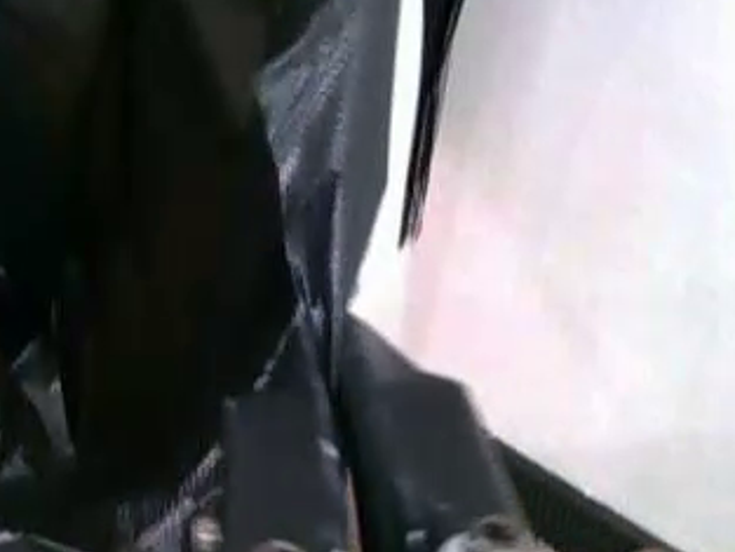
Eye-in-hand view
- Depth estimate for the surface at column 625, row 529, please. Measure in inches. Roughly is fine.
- 22 inches
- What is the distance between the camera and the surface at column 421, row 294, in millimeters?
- 558 millimeters
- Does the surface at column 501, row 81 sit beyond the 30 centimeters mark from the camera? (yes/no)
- yes
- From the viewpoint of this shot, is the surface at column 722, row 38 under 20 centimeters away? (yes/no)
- no
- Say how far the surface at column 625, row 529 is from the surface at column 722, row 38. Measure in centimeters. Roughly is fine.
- 27 centimeters
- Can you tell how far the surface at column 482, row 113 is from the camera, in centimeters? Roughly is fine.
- 49 centimeters
